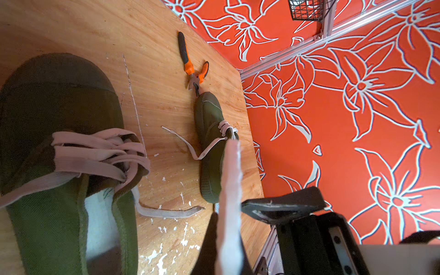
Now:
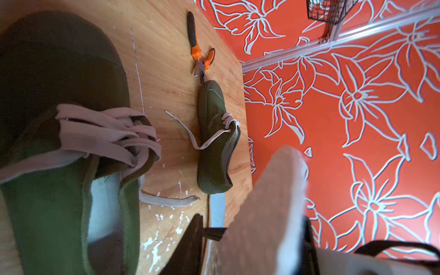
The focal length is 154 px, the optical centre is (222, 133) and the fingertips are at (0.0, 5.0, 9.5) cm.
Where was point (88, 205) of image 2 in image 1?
[84, 221]
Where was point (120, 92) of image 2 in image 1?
[112, 114]
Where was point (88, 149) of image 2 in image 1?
[79, 170]
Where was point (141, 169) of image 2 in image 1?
[131, 184]
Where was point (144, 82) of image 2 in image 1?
[139, 103]
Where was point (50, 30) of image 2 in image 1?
[46, 70]
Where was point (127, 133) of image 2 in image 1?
[115, 151]
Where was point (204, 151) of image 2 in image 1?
[204, 161]
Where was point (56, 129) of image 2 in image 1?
[52, 154]
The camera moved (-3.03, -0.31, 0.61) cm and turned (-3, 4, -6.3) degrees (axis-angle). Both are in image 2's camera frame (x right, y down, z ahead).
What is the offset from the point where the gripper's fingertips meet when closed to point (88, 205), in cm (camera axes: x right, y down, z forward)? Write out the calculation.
Same point in image 1: (84, 221)
Lens distortion: small
Without the rotation = (84, 221) rotated by (3, -4, 6.3) degrees = (58, 200)
Parallax in x = 58 - 88 = -30 px
Pixels from centre = 58 - 222 = -164 px
Depth = (focal length * move right - pixels from centre * move ahead) / parallax = (154 * (-3.03) - (-164) * 0.61) / (-30) = (-466.62 - (-100.04)) / (-30) = -366.58 / (-30) = 12.2 cm
Right of the camera ≈ -10.7 cm
Down from the camera ≈ 5.4 cm
From the fingertips = (right, down, depth) - fingertips = (-10.7, 5.4, 12.2) - (0.0, 5.0, 9.5) = (-10.7, 0.4, 2.7) cm
Would the fingertips close on that exact spot? no
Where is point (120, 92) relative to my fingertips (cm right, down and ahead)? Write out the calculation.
Same point in image 1: (112, 114)
Lens distortion: small
Without the rotation = (112, 114) rotated by (3, -4, 6.3) degrees = (97, 91)
Parallax in x = 97 - 120 = -23 px
Pixels from centre = 97 - 222 = -125 px
Depth = (focal length * move right - pixels from centre * move ahead) / parallax = (154 * (-3.03) - (-125) * 0.61) / (-23) = (-466.62 - (-76.25)) / (-23) = -390.37 / (-23) = 17.0 cm
Right of the camera ≈ -11.3 cm
Down from the camera ≈ -4.2 cm
From the fingertips = (right, down, depth) - fingertips = (-11.3, -4.2, 17.0) - (0.0, 5.0, 9.5) = (-11.3, -9.2, 7.5) cm
Would the fingertips close on that exact spot? no
